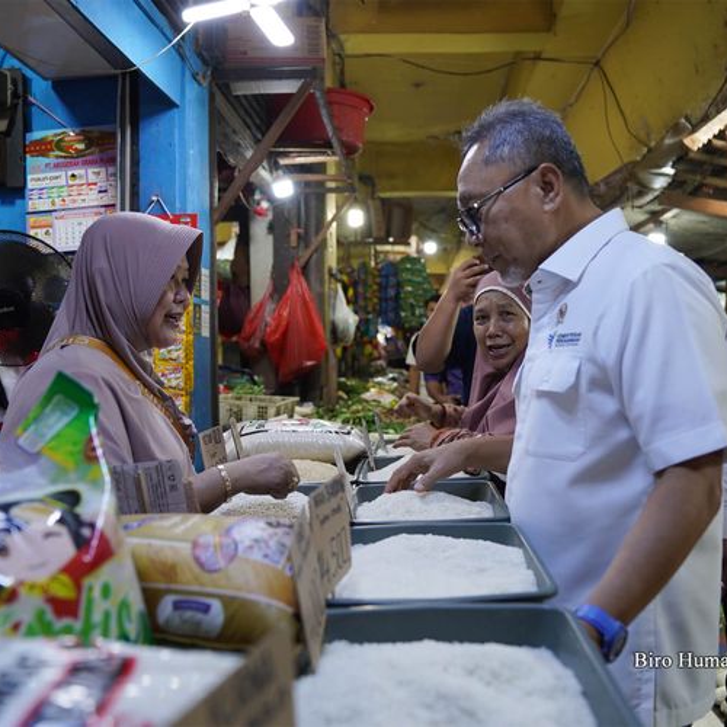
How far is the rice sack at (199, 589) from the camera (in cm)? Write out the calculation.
Edges: (137, 578), (295, 579)
Real span ≈ 19.0 cm
Span in the image = √((295 − 137)² + (579 − 578)²) = 158 px
Focal length ≈ 630 px
Depth = focal length × real span ÷ span in the image = 630 × 19.0 ÷ 158 = 75.8 cm
